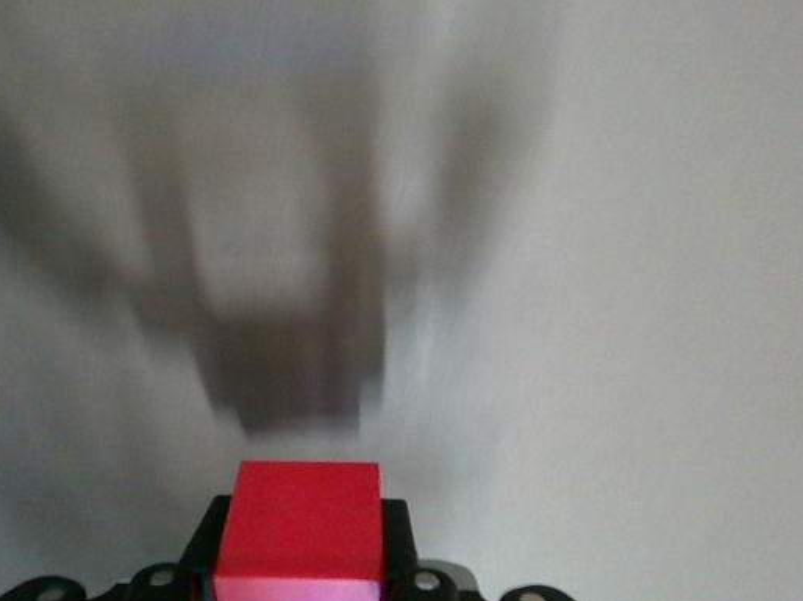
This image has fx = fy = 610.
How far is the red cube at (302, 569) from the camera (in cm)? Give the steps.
True size ≈ 3.3 cm
Endpoints: (214, 568), (383, 571)
Apparent size = sqrt((383 - 214)^2 + (571 - 568)^2) = 169 px
Distance from the camera = focal length * true size / apparent size = 610 * 3.3 / 169 = 11.9 cm
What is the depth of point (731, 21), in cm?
11.9
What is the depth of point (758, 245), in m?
0.15
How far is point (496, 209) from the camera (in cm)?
14.2
